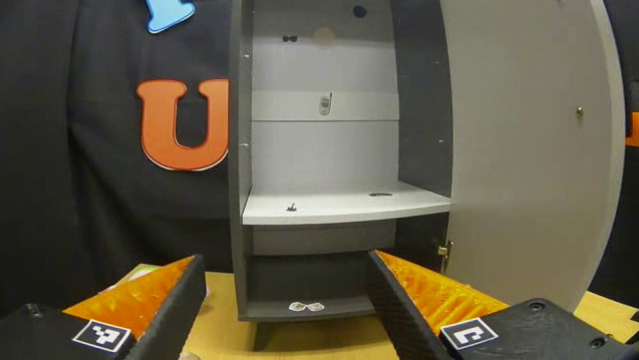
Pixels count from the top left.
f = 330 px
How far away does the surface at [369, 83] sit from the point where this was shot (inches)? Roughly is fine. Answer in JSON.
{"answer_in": 28}

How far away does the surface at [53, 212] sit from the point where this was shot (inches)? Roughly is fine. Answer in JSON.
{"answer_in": 27}

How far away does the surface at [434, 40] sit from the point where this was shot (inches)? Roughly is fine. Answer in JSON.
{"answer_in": 20}

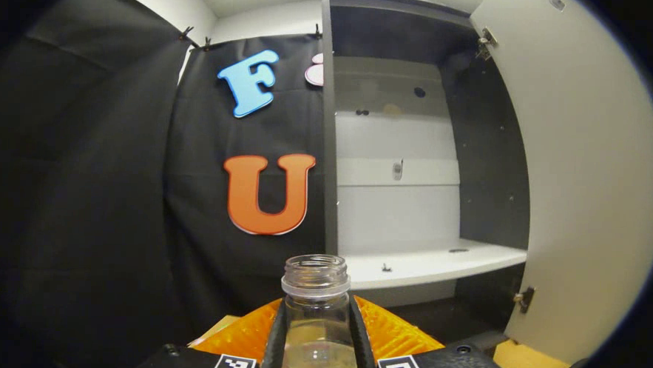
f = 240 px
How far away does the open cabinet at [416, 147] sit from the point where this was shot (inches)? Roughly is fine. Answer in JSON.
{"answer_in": 22}

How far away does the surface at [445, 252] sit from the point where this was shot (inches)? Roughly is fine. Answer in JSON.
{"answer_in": 15}

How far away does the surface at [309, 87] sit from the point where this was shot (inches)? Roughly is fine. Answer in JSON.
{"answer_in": 32}

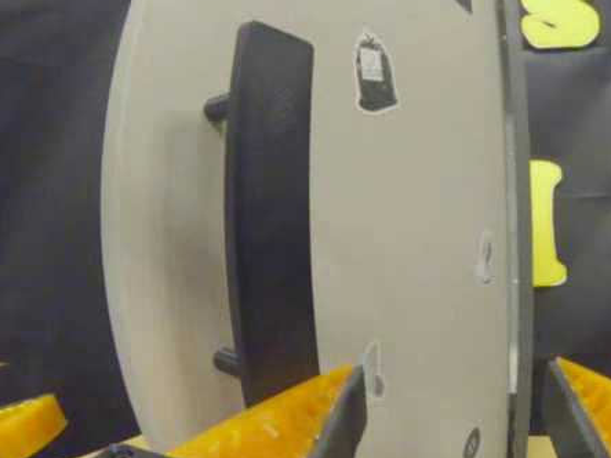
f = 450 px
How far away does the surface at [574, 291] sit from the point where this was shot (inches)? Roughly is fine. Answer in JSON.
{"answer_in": 31}

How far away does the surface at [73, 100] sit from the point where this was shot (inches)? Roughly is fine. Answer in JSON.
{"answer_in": 35}

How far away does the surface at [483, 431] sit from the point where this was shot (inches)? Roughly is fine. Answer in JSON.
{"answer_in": 13}

